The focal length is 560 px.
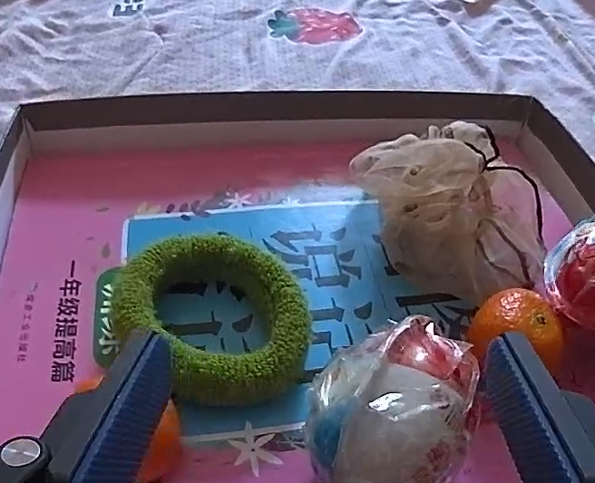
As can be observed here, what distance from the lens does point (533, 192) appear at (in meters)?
0.248

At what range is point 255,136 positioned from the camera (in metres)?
0.300

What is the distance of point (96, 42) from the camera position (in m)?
0.359

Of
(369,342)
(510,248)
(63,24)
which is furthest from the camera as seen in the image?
(63,24)

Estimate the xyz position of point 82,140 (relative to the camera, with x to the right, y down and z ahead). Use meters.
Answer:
(-0.116, -0.052, 0.282)

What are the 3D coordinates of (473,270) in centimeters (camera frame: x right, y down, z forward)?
(7.3, 1.3, 22.6)

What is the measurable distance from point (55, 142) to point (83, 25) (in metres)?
0.140

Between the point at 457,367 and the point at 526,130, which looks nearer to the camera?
the point at 457,367

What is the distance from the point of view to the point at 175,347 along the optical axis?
0.189 m

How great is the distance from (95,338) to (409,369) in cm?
12.6

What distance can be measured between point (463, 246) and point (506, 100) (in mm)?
135

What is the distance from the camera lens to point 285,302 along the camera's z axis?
0.207 metres

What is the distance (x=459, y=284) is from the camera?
0.752 feet

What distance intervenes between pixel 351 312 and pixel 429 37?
28.7cm

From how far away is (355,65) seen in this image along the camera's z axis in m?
0.376

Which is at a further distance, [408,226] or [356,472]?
[408,226]

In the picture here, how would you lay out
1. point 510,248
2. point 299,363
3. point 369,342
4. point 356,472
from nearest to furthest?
1. point 356,472
2. point 369,342
3. point 299,363
4. point 510,248

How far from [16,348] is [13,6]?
0.984 feet

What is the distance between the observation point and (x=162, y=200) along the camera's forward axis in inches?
10.59

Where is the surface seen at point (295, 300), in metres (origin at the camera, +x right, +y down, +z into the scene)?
(-0.001, 0.022, 0.208)

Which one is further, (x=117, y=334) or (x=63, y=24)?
(x=63, y=24)

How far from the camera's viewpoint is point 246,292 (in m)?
0.224

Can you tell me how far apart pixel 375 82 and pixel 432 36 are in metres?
0.098
